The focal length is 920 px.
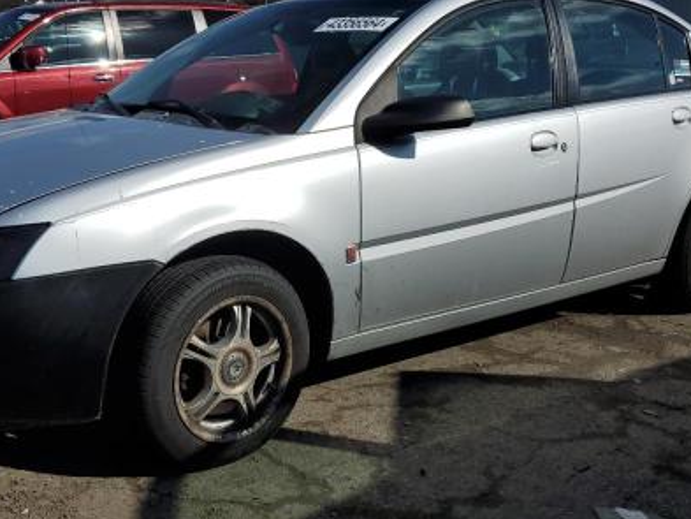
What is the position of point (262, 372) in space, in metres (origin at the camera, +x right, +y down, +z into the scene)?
(-0.29, 0.39, 3.19)

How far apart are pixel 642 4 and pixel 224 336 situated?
9.33ft

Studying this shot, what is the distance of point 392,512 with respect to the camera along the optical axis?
2.87 meters

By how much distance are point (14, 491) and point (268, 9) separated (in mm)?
2436

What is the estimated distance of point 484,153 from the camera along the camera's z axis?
3.63 m

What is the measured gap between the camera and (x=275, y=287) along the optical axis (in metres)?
3.07

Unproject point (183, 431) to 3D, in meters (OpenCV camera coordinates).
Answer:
(-0.52, 0.56, 2.95)

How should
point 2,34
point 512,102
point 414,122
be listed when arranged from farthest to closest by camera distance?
1. point 2,34
2. point 512,102
3. point 414,122

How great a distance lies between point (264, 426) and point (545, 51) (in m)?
2.04

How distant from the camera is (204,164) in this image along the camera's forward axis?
9.71 ft

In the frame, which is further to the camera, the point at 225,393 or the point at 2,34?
the point at 2,34

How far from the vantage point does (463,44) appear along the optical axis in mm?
3759

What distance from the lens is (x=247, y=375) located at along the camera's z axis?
3115 millimetres

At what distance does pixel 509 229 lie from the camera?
376 centimetres

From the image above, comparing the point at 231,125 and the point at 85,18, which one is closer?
the point at 231,125

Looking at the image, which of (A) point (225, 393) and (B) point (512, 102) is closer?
(A) point (225, 393)

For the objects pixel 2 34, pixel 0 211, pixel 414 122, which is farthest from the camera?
pixel 2 34

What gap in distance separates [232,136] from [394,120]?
1.88 ft

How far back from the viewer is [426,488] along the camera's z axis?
304cm

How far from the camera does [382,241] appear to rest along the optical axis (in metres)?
3.36

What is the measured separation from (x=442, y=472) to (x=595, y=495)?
487 millimetres

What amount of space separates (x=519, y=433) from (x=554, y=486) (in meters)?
0.40

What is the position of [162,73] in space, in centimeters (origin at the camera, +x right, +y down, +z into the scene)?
(-82, -84, 408)
